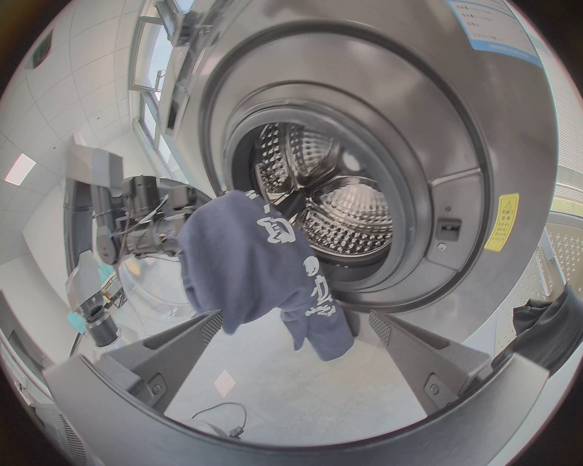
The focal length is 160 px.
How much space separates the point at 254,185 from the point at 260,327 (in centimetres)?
59.4

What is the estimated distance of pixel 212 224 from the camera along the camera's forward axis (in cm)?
14.2

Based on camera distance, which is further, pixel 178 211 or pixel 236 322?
pixel 178 211

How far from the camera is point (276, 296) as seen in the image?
0.15 m

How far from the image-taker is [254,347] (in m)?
0.55

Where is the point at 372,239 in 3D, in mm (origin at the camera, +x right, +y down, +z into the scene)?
(169, 14, 309)

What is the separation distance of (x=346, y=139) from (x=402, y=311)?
26.2 centimetres

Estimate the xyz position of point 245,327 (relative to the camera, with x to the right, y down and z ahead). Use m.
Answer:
(-0.211, 0.438, 0.647)

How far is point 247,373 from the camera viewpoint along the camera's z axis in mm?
461

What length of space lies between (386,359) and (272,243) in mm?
510

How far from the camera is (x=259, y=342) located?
0.56m

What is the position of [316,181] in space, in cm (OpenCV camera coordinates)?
(8.6, -17.9, 53.1)

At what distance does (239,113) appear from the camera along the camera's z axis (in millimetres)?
163

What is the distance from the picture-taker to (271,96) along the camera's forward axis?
0.13 metres

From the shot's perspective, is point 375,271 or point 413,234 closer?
point 413,234

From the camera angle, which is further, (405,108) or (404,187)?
(404,187)

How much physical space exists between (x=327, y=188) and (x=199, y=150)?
0.40 metres

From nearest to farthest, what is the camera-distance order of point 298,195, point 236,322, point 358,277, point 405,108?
1. point 405,108
2. point 236,322
3. point 358,277
4. point 298,195

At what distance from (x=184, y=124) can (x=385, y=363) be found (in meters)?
0.78

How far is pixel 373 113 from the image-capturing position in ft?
0.30

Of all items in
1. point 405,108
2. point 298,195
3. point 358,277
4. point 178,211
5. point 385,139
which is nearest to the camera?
point 405,108

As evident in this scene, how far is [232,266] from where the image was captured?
13.4 cm

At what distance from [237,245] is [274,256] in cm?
3.8
